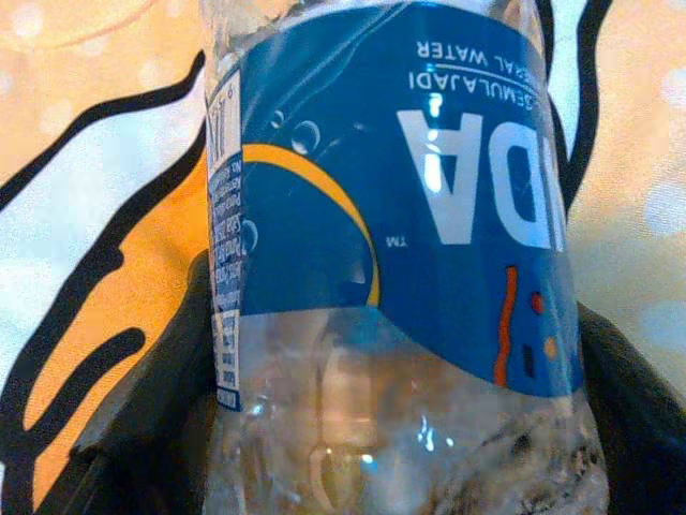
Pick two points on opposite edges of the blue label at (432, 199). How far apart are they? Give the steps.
Real size ~ 5.1 cm
Edges: (240, 200), (559, 199)
Size in the image = sqrt((559 - 240)**2 + (200 - 199)**2) = 319 px
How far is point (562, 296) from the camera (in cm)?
6.7
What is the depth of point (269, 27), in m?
0.068
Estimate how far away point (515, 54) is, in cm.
6.9
